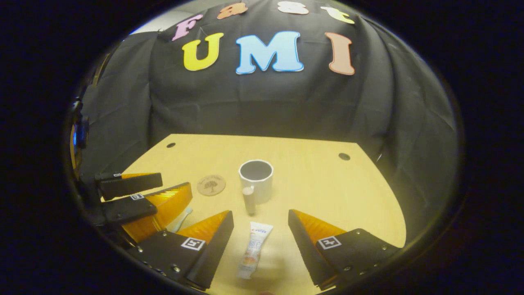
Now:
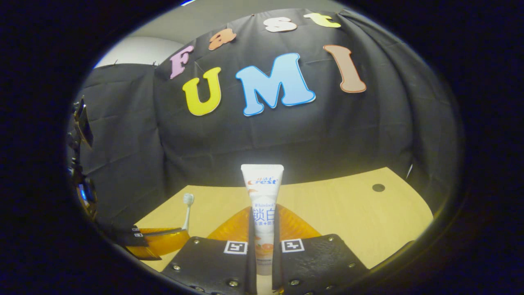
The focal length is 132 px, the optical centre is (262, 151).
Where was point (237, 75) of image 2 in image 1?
[237, 41]
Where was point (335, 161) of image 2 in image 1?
[309, 125]
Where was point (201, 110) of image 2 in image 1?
[196, 66]
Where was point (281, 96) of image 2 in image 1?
[273, 62]
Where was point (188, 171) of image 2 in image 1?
[172, 121]
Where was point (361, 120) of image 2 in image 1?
[341, 97]
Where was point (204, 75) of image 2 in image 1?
[206, 38]
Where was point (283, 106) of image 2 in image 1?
[272, 70]
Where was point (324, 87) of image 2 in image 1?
[314, 62]
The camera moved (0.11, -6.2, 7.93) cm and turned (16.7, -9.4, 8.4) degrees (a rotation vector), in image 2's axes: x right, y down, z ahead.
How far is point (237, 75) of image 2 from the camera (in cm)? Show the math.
Same point in image 1: (237, 41)
Lens distortion: too large to triangulate
Depth by eye ≈ 62.5 cm
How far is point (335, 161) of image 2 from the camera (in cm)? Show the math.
Same point in image 1: (309, 125)
Lens distortion: too large to triangulate
Depth by eye ≈ 55.7 cm
